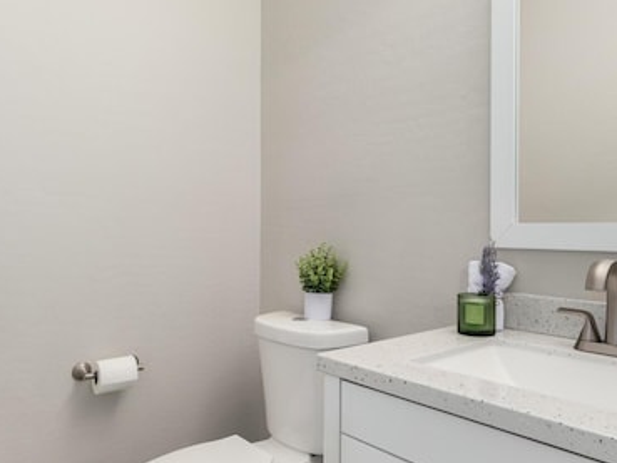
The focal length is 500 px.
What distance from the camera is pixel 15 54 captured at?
1.49 metres

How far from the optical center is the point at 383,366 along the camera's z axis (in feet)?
2.97

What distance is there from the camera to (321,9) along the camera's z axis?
1745 millimetres

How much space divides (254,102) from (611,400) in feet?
5.30

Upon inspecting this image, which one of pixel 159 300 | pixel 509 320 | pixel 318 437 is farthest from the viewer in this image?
pixel 159 300

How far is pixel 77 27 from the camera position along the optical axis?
1598mm

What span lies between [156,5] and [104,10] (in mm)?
188

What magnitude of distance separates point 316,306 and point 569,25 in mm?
1059

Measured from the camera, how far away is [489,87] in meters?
1.24

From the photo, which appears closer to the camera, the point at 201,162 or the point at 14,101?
the point at 14,101

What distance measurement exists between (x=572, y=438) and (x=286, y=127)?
1.51 meters

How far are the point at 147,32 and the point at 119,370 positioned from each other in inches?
45.0

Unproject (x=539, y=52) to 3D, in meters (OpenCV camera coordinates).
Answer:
(0.56, -0.43, 1.17)

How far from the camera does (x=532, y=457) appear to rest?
2.17 feet

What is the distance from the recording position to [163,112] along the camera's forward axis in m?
1.78

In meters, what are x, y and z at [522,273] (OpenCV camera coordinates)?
(0.52, 0.10, 1.19)

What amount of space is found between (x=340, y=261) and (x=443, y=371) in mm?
815

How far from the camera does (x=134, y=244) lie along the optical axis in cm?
171

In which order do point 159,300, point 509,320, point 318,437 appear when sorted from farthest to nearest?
1. point 159,300
2. point 318,437
3. point 509,320

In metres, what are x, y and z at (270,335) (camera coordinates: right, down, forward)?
(-0.12, 0.32, 1.56)

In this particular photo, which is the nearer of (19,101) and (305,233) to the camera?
(19,101)

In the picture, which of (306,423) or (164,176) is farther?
(164,176)

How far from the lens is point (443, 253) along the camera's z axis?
4.44 feet
